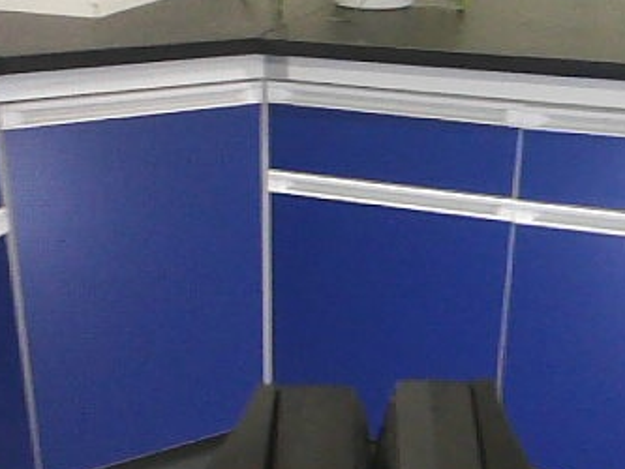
Looking at this photo, what's the depth of the spot at pixel (468,280) in metres?
1.41m.

What is the distance between the camera and the spot at pixel (372,214) in metres?
1.42m.

Checking: how far is the spot at pixel (141,381) from my camera right now in metres?
1.49m.

Please tell me the depth of the spot at pixel (509,325) as seen from the camera. Measure in metres.
1.41m.

Guess how far the spot at pixel (85,45) is from the lens. Measure in metres.
1.29m.

Please give distance of the spot at pixel (428,53) from the spot at pixel (597,424). Measure in metres.
0.63m.

